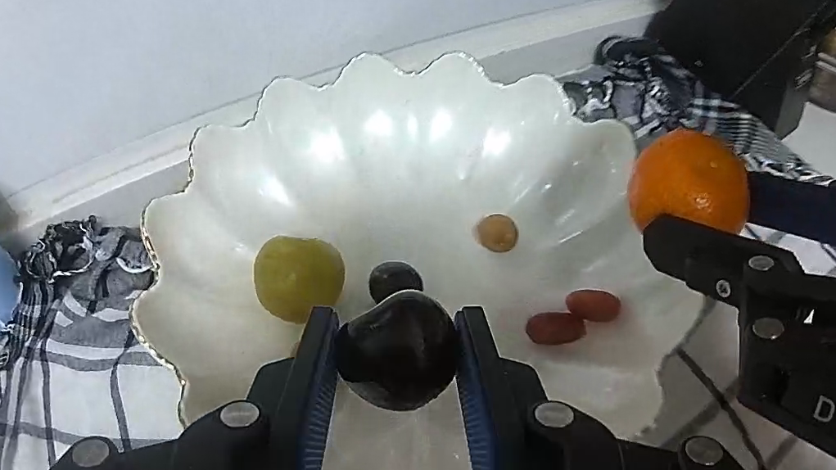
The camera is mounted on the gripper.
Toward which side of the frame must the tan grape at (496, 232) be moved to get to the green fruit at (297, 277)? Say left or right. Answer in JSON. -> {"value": "left"}
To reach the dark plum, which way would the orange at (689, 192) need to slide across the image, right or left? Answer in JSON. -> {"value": "left"}
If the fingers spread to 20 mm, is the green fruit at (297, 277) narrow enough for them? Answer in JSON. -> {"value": false}
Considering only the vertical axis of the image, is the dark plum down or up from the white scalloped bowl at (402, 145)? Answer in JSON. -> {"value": "down"}
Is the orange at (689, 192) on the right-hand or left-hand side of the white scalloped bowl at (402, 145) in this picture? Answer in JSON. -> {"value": "right"}
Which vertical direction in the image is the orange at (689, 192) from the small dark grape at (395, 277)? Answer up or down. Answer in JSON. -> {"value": "up"}
